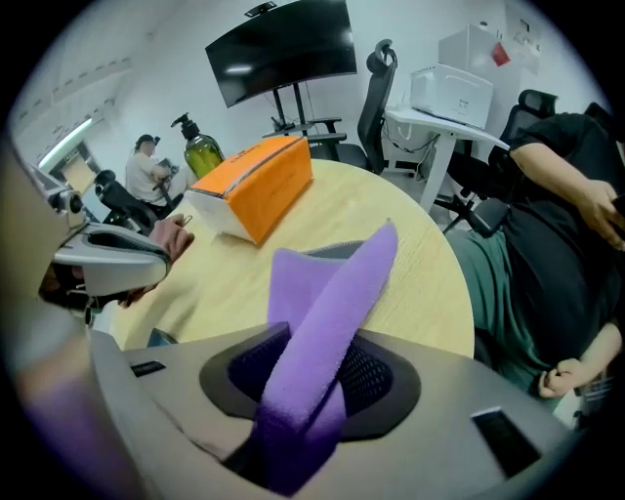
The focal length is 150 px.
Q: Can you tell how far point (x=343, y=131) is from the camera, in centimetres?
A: Looks like 163.2 centimetres.
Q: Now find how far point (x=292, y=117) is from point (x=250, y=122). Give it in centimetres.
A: About 72.9 centimetres apart.
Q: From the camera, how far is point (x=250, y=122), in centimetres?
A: 173.6 centimetres.
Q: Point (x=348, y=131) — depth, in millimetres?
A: Looks like 1622 millimetres.
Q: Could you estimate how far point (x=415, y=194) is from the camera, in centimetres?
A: Close to 152.0 centimetres.
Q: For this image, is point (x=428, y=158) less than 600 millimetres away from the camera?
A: No
